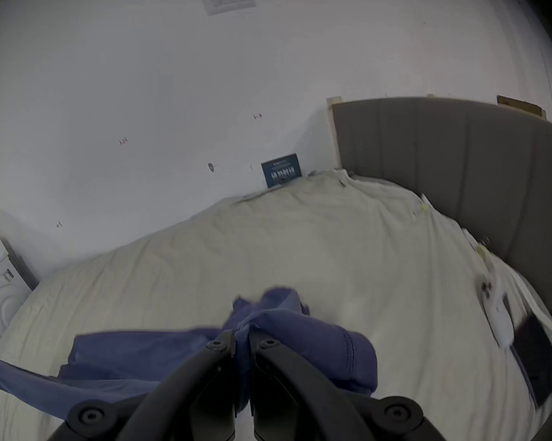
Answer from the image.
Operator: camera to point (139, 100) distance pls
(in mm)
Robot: 697mm
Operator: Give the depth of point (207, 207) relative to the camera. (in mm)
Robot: 977mm
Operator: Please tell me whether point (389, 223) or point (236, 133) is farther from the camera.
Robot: point (236, 133)
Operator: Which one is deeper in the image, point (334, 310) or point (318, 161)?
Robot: point (318, 161)
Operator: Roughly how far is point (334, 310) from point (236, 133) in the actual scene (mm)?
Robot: 823mm
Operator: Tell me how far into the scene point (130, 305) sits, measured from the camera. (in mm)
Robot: 432mm
